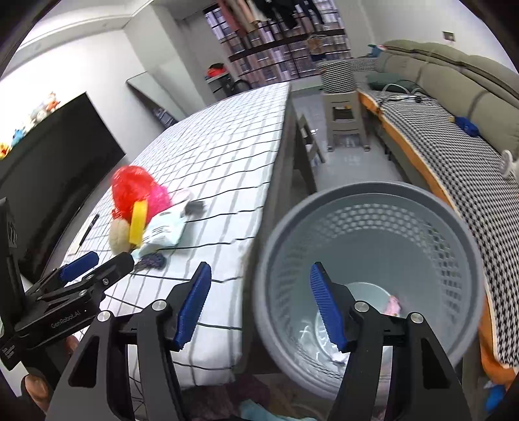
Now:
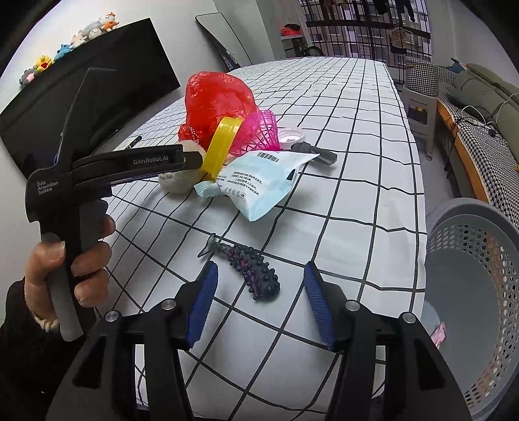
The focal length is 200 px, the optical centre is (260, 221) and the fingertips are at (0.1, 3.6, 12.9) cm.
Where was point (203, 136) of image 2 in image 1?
[127, 214]
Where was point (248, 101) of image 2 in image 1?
[151, 185]
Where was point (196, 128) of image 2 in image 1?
[122, 210]
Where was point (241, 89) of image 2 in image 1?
[146, 178]
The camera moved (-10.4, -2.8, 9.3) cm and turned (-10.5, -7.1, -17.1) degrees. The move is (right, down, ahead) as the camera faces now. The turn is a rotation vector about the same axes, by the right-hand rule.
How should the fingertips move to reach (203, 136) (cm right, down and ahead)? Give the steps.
Same point in image 1: (127, 214)
Lens distortion: too large to triangulate
Depth by eye: about 21.1 cm
Right of the camera: about -6.6 cm
Down from the camera: about -9.9 cm
Offset = (right, down, depth) - fingertips = (-6.6, -9.9, 21.1) - (0.1, 3.6, 12.9) = (-6.7, -13.5, 8.2) cm
Between the fingers? no
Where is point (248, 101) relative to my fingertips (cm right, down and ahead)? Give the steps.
Same point in image 1: (151, 185)
Lens distortion: too large to triangulate
Depth by eye: about 20.2 cm
Right of the camera: about -1.4 cm
Down from the camera: about -13.9 cm
Offset = (right, down, depth) - fingertips = (-1.4, -13.9, 20.2) - (0.1, 3.6, 12.9) = (-1.5, -17.5, 7.3) cm
Between the fingers? no
